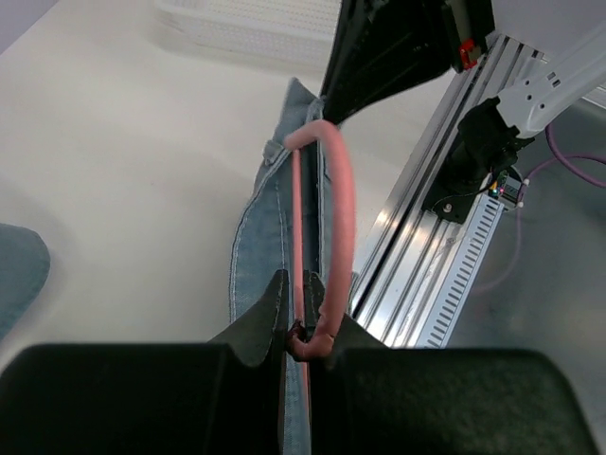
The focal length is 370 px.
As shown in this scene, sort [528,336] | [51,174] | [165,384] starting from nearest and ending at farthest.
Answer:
[165,384] → [528,336] → [51,174]

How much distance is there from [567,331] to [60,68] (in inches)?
36.31

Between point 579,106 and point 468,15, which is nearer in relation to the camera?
point 468,15

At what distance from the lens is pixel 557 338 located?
533 millimetres

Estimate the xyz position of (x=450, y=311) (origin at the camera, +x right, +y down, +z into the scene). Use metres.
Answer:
(0.214, 0.118, 0.541)

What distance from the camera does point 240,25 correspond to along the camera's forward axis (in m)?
0.560

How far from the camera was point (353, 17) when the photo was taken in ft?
0.648

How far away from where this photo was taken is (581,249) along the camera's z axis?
1.897ft

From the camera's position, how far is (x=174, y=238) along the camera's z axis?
552 millimetres

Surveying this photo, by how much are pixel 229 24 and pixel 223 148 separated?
0.188 m

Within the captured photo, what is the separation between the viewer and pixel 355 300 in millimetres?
540

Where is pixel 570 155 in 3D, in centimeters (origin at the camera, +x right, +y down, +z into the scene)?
(45.2, -12.7, 62.0)

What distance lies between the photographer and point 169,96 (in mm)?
627

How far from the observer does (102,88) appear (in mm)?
625

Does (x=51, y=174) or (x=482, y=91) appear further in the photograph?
(x=482, y=91)

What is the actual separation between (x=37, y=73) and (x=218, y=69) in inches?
12.11

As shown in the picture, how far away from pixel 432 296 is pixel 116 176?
0.519 meters
